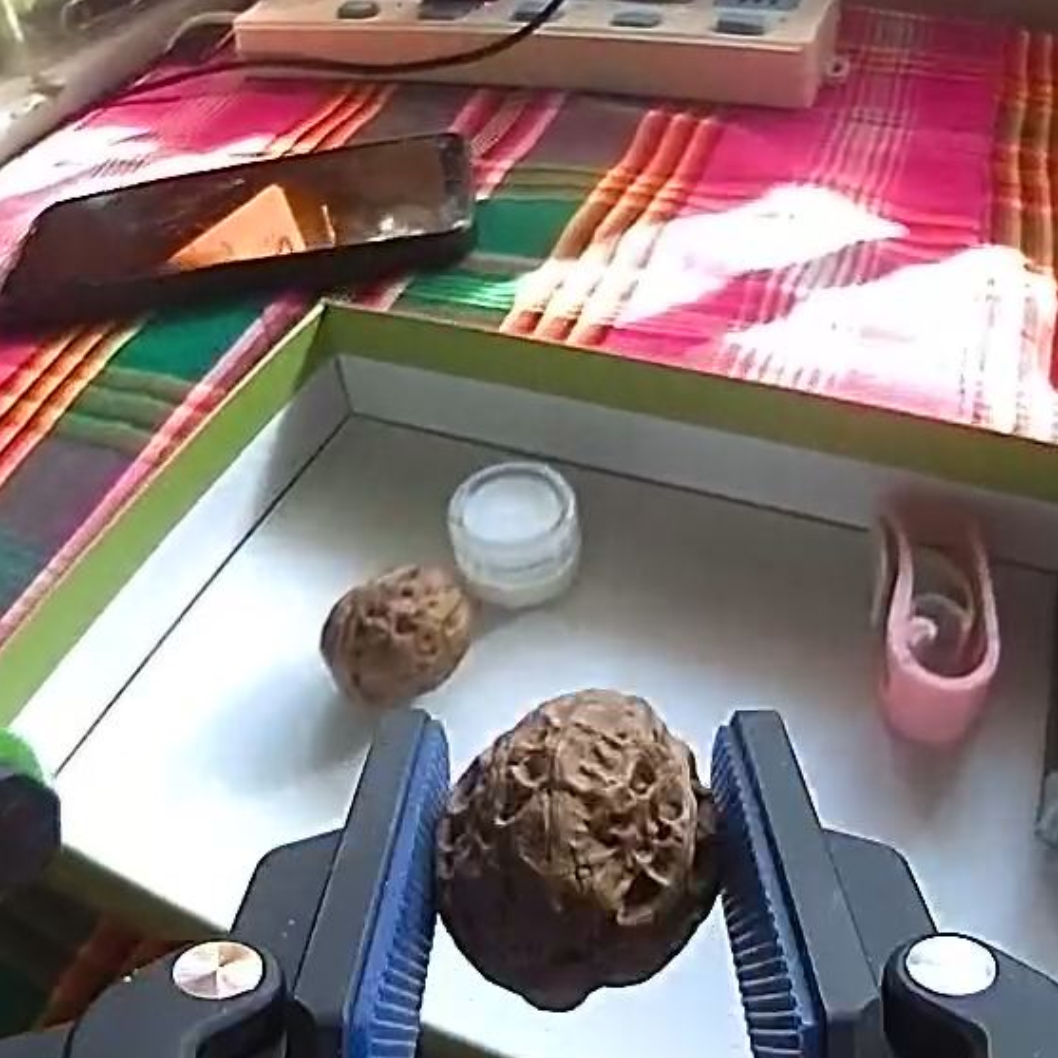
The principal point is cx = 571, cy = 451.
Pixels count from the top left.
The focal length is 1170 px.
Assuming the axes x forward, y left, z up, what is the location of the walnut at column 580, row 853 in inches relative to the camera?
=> (3.9, 0.0, -1.4)
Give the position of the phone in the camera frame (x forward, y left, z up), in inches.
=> (14.1, 3.0, 2.9)
